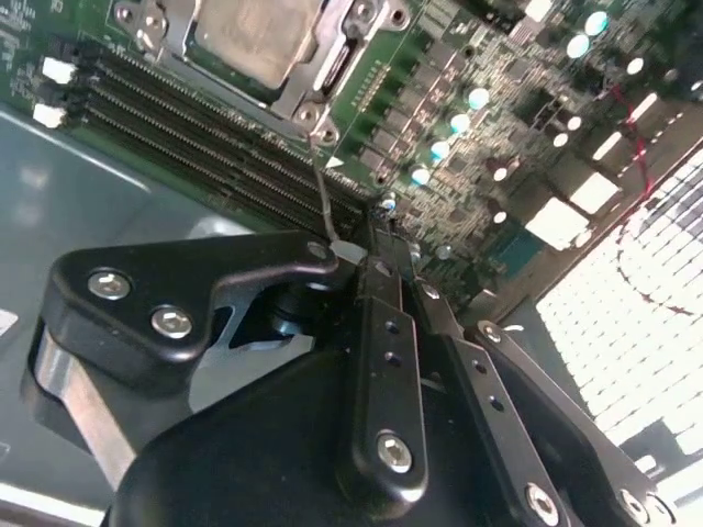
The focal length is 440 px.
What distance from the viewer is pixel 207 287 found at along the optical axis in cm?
8.0

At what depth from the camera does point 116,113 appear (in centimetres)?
19.2

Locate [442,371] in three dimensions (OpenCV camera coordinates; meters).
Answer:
(0.020, 0.024, 0.093)

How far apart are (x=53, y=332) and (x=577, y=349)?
17.0cm

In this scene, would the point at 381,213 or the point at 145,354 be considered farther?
the point at 381,213

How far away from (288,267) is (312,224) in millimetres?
125

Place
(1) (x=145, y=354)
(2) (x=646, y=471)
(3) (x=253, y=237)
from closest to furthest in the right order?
(1) (x=145, y=354) < (3) (x=253, y=237) < (2) (x=646, y=471)

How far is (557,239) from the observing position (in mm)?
189

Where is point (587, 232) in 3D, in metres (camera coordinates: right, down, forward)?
(0.102, -0.013, 0.186)

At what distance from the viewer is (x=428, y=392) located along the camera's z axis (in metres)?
0.088

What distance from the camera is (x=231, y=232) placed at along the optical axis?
0.221 metres

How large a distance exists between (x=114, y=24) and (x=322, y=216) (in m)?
0.119

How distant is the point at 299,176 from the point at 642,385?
159mm

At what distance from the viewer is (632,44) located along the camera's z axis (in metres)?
0.174

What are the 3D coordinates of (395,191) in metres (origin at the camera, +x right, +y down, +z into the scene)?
(0.023, -0.034, 0.212)

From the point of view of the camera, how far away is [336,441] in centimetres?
6.7

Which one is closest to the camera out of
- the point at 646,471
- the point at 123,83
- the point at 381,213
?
the point at 646,471

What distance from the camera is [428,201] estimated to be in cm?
21.4

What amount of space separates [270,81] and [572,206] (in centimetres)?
13.6

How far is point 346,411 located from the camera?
7.0cm

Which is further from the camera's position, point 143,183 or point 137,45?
point 143,183

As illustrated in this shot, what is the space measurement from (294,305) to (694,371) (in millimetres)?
119
